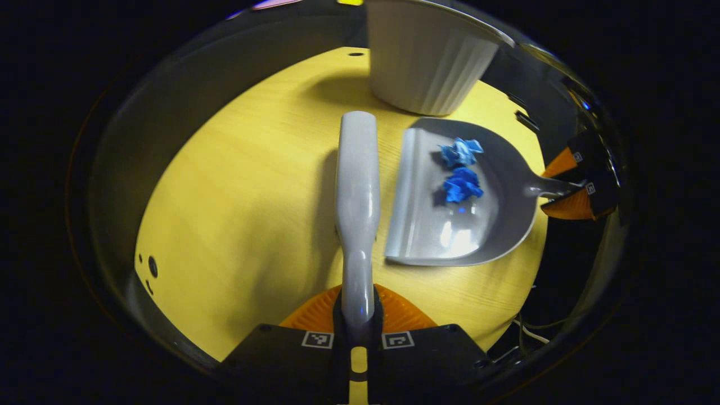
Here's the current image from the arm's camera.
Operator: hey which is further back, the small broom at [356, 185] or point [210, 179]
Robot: point [210, 179]
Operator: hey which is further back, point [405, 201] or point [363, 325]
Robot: point [405, 201]
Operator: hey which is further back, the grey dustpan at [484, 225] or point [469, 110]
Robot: point [469, 110]
